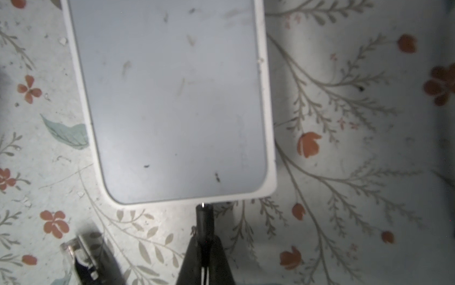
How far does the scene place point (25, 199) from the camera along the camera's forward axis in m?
0.09

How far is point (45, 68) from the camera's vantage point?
80 millimetres

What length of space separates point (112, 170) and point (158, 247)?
0.164 ft

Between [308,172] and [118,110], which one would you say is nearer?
[118,110]

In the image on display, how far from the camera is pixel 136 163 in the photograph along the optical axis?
0.234 feet

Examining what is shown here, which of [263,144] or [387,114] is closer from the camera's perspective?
[263,144]

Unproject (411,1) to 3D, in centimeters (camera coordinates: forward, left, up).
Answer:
(8.5, -7.5, 5.4)

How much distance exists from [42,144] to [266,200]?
11.9cm

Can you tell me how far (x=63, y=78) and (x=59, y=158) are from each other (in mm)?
39

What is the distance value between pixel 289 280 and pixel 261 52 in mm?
105

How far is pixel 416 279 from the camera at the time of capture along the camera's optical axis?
0.337 feet

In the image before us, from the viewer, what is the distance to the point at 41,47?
0.08m

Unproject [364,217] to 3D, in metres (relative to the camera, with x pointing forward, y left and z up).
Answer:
(0.097, -0.065, -0.034)

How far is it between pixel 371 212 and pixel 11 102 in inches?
7.40

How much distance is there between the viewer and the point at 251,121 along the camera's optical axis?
6.9cm

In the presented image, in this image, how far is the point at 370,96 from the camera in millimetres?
90

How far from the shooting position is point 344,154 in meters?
0.09

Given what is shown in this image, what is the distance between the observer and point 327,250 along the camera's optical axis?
99 millimetres

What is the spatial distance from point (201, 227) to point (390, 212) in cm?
9.0

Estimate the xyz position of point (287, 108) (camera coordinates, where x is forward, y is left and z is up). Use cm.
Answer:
(8.9, -2.7, 1.5)

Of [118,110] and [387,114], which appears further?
[387,114]
